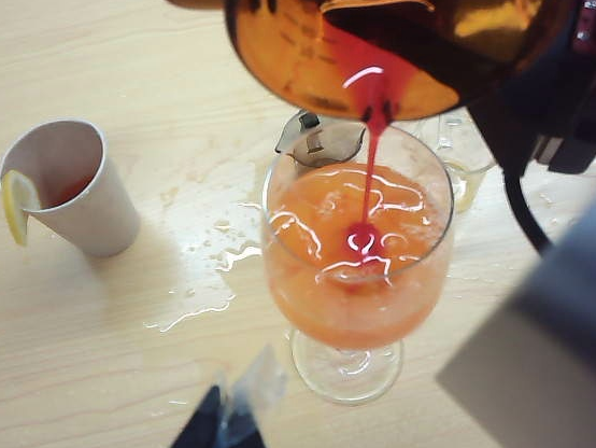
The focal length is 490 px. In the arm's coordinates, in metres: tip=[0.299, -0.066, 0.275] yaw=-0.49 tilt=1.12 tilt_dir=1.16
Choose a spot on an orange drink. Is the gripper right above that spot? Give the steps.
Orange drink: pixel (350, 252)
Spot straight below the gripper: below the picture
Error right in the picture: about 0.028 m
Error up in the picture: about 0.073 m
Picture right, in the arm's axes = (cos(yaw), sin(yaw)) = (cos(-0.49), sin(-0.49)) = (0.882, -0.471)
Picture up, in the arm's axes = (-sin(yaw), cos(yaw)) = (0.471, 0.882)
Move = error right * picture right + error up * picture up = 0.028 * (0.882, -0.471) + 0.073 * (0.471, 0.882) = (0.059, 0.051) m
New position = tip + move = (0.299, -0.066) + (0.059, 0.051) = (0.358, -0.015) m
Length of the move = sqrt(0.059^2 + 0.051^2) = 0.078 m
Lined up (within 0.02 m)? 0.078 >= 0.02, so no
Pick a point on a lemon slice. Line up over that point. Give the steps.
Lemon slice: pixel (14, 207)
Spot straight below the gripper: below the picture
Error right in the picture: about -0.165 m
Error up in the picture: about 0.144 m
Picture right, in the arm's axes = (cos(yaw), sin(yaw)) = (cos(-0.49), sin(-0.49)) = (0.882, -0.471)
Picture up, in the arm's axes = (-sin(yaw), cos(yaw)) = (0.471, 0.882)
Move = error right * picture right + error up * picture up = -0.165 * (0.882, -0.471) + 0.144 * (0.471, 0.882) = (-0.078, 0.205) m
New position = tip + move = (0.299, -0.066) + (-0.078, 0.205) = (0.221, 0.139) m
Length of the move = sqrt((-0.078)^2 + 0.205^2) = 0.219 m
Already lined up (within 0.02 m)? 0.219 >= 0.02, so no
